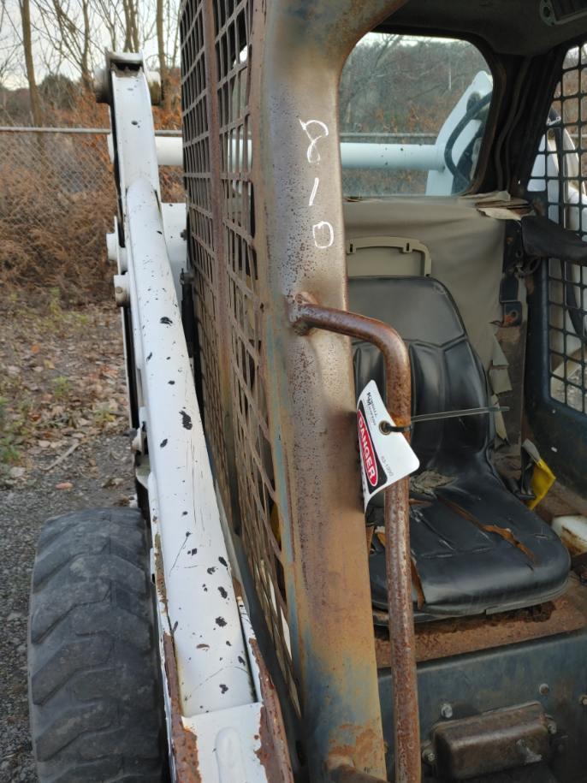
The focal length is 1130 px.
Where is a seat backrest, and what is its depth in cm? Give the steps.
Location: (430, 366)
Endpoints: (388, 277), (470, 460)
Size in pixels = √((470 - 388)² + (460 - 277)²) = 201 px
Physical size ≈ 41.1 cm
Distance = focal length · physical size / size in pixels = 1130 · 41.1 / 201 = 231.1 cm
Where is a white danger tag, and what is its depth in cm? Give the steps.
Location: (381, 444)
Endpoints: (369, 382), (388, 485)
Size in pixels = √((388 - 369)² + (485 - 382)²) = 105 px
Physical size ≈ 13.2 cm
Distance = focal length · physical size / size in pixels = 1130 · 13.2 / 105 = 142.1 cm
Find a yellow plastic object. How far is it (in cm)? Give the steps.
Location: (540, 482)
Endpoints: (534, 507), (545, 462)
Size in pixels = √((545 - 534)² + (507 - 462)²) = 46 px
Physical size ≈ 9.6 cm
Distance = focal length · physical size / size in pixels = 1130 · 9.6 / 46 = 235.8 cm
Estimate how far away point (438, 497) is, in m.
2.248
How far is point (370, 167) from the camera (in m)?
2.415
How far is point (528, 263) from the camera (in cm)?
239.7
